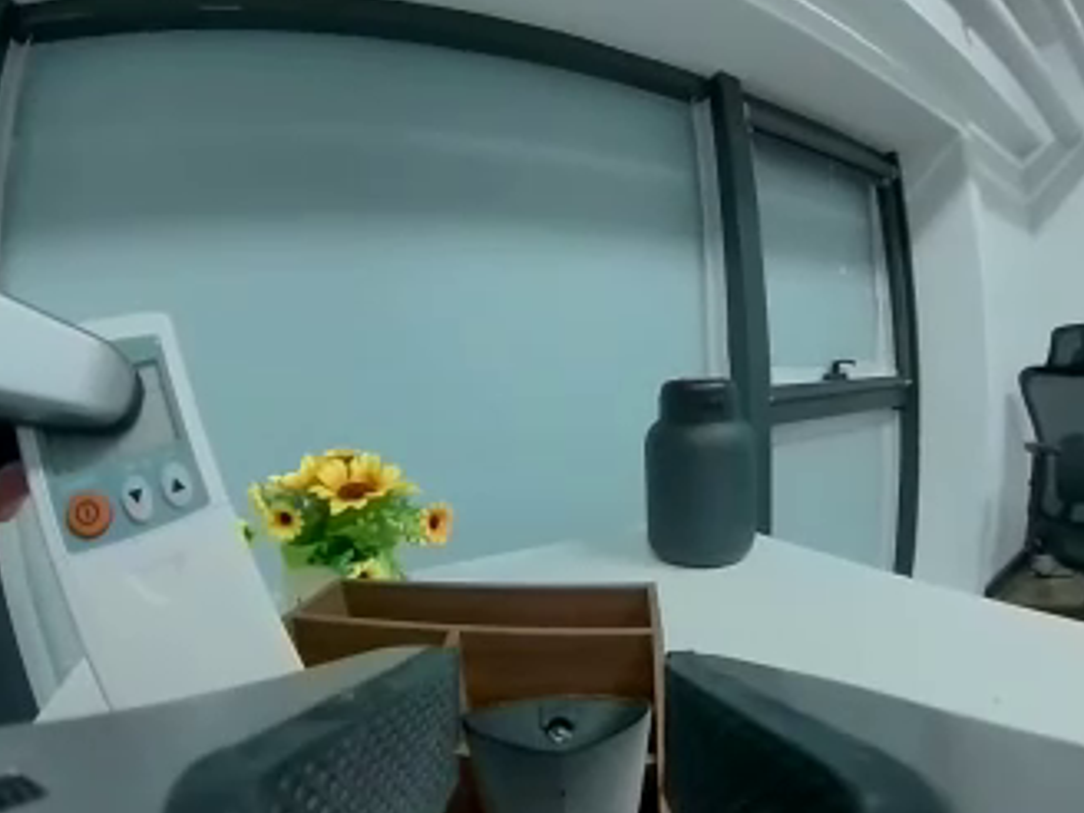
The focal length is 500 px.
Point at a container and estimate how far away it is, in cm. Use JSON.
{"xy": [702, 447], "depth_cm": 54.4}
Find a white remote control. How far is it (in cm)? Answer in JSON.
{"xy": [173, 606], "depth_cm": 11.8}
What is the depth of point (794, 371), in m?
1.406
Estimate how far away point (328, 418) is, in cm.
88.4
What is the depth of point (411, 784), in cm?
8.8
